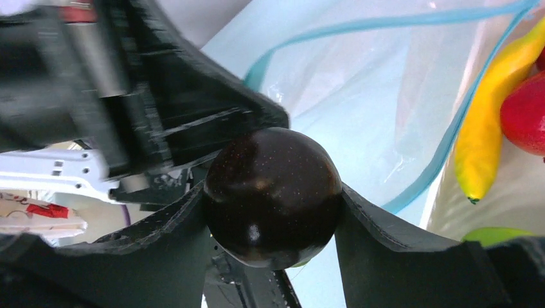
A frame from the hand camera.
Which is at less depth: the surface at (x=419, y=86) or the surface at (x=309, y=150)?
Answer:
The surface at (x=309, y=150)
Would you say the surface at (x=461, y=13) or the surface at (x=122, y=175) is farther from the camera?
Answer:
The surface at (x=461, y=13)
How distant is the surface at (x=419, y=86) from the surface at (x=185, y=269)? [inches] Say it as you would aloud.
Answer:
Thirteen inches
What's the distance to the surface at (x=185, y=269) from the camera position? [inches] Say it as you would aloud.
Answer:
Four inches
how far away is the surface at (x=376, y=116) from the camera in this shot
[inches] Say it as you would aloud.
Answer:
Thirteen inches
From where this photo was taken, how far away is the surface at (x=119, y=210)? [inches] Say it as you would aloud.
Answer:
Twenty-one inches
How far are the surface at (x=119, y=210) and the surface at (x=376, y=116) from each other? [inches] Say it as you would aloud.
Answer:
Nineteen inches
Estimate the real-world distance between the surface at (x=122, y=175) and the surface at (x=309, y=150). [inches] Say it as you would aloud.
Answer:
Three inches
